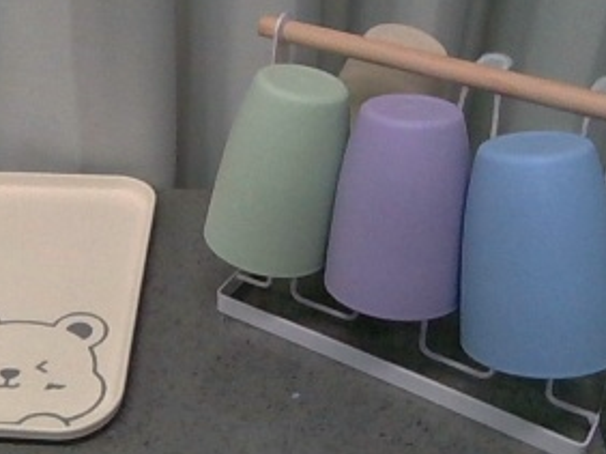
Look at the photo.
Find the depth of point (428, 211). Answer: 448 millimetres
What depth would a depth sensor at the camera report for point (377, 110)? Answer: 452 millimetres
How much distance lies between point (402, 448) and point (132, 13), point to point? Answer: 355 millimetres
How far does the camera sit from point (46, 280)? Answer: 568 millimetres
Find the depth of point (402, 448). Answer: 474 millimetres
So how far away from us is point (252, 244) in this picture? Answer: 495 millimetres
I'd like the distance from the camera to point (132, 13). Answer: 614 millimetres
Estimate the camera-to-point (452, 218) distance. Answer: 453 millimetres
